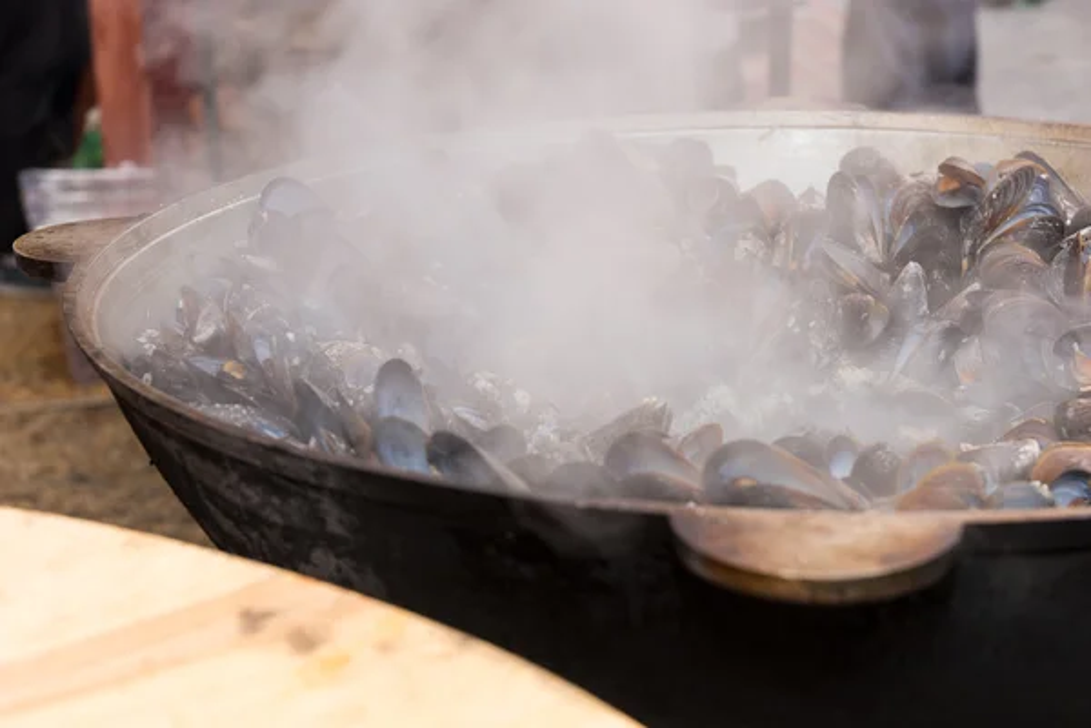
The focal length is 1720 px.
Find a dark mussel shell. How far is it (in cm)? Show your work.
Location: (771, 479)
Edge pixels: (706, 466), (862, 499)
Span in the image = √((862 − 706)² + (499 − 466)²) = 159 px
Real span ≈ 7.1 cm
Distance = focal length × real span / span in the image = 1720 × 7.1 / 159 = 76.8 cm
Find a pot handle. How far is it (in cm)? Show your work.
Location: (820, 554)
Edge pixels: (679, 550), (955, 554)
Span in the image = √((955 − 679)² + (554 − 550)²) = 276 px
Real span ≈ 10.2 cm
Distance = focal length × real span / span in the image = 1720 × 10.2 / 276 = 63.6 cm
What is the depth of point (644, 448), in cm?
80.5
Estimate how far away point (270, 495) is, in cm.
76.1
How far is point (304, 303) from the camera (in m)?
1.07
